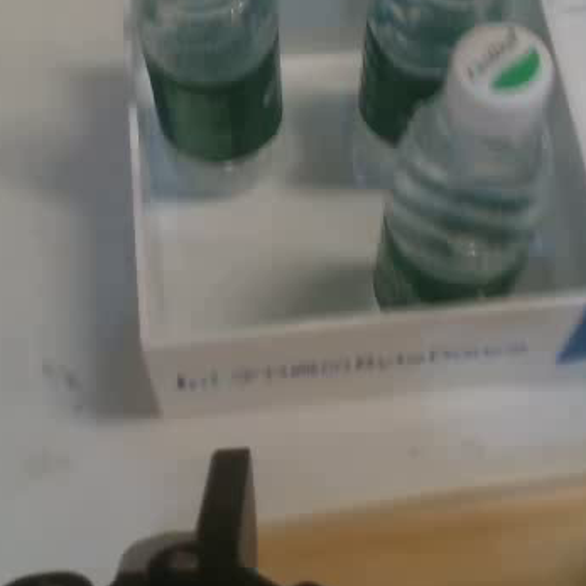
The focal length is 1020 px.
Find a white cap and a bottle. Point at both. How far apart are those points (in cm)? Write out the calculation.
White cap: pixel (500, 78), depth ~ 31.2 cm
Bottle: pixel (205, 5), depth ~ 38.8 cm
Difference across the image ~ 10.6 cm
Depth difference = 38.8 - 31.2 = 7.6 cm
Straight-line distance = sqrt(difference across the image**2 + depth difference**2) = sqrt(10.6**2 + 7.6**2) = 13.0 cm
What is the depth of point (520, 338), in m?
0.42
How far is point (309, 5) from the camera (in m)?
0.51
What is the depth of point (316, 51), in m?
0.54
